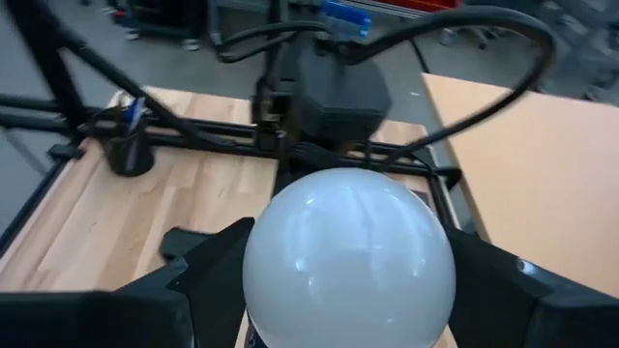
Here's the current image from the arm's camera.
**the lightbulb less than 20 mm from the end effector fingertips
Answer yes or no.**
no

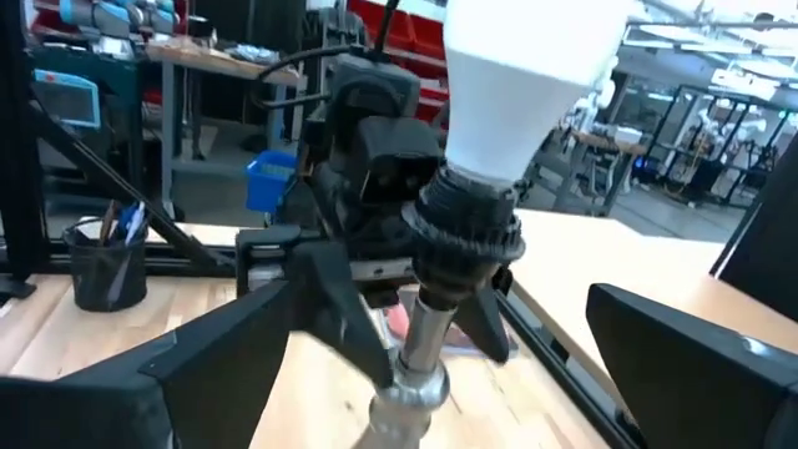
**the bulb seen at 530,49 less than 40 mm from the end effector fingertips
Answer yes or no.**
no

